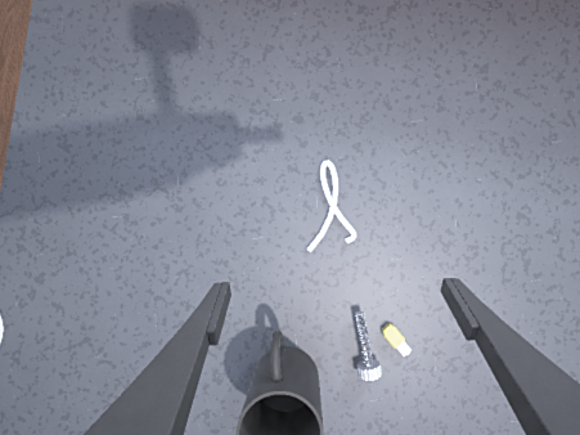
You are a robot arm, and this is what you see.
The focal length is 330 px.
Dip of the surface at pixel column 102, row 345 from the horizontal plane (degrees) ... 0°
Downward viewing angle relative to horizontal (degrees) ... 87°
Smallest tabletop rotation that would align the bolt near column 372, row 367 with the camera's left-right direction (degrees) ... 80°
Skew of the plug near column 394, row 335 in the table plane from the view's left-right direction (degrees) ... 50°
